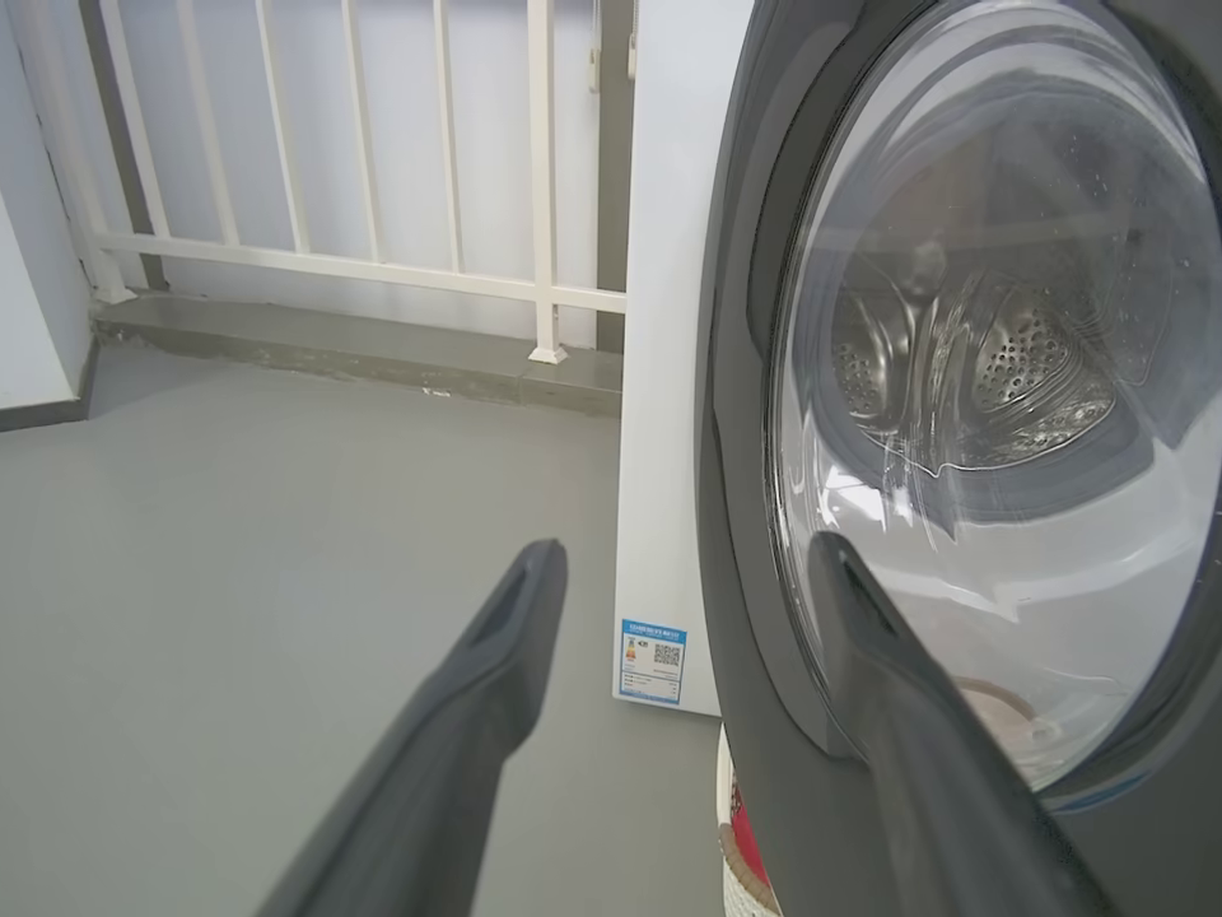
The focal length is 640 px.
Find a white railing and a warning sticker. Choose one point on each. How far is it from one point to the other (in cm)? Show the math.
White railing: pixel (98, 240), depth ≈ 140.5 cm
Warning sticker: pixel (652, 645), depth ≈ 62.9 cm
Gap across the image ≈ 147.7 cm
Depth gap = 140.5 - 62.9 = 77.6 cm
Distance = √(gap across the image² + depth gap²) = √(147.7² + 77.6²) = 166.8 cm
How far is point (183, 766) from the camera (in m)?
0.592
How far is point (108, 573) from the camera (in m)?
0.808
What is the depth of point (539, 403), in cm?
131.2
